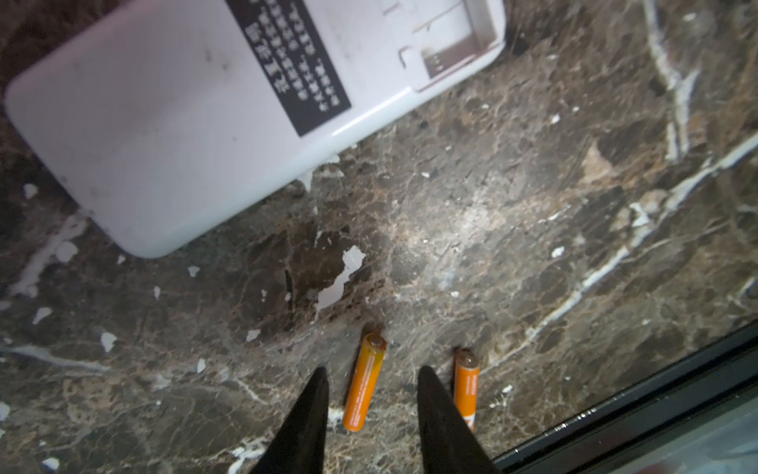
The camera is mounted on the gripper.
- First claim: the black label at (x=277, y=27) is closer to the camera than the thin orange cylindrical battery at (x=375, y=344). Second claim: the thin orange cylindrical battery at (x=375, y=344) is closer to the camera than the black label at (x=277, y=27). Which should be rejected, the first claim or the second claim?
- The second claim
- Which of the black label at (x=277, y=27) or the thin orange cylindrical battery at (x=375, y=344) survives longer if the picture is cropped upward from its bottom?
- The black label
